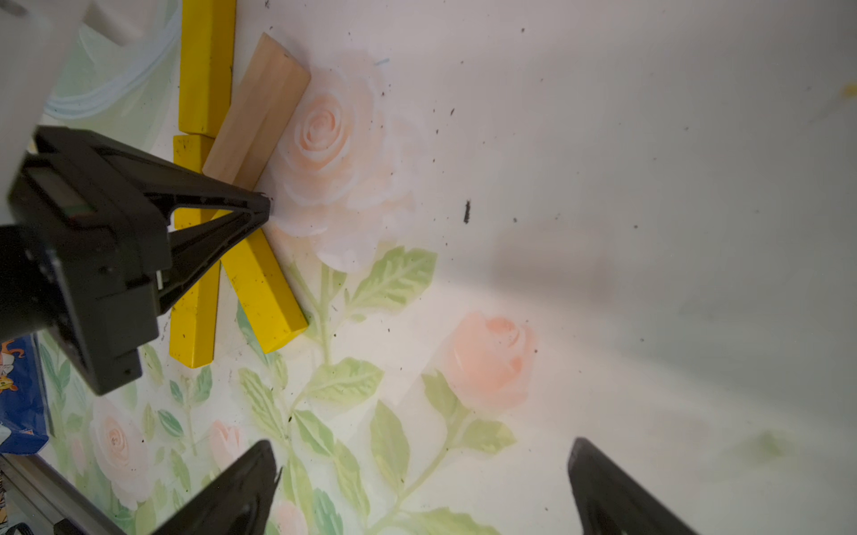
Is the pointing axis of your fingers within 1.7 in of the shorter yellow block at (x=278, y=322)?
A. No
B. Yes
A. No

Report the distance the shorter yellow block at (x=278, y=322) lies ahead of the fingertips along the gripper's heading.
A. 0.8 in
B. 1.7 in
C. 3.6 in
D. 0.4 in
C. 3.6 in

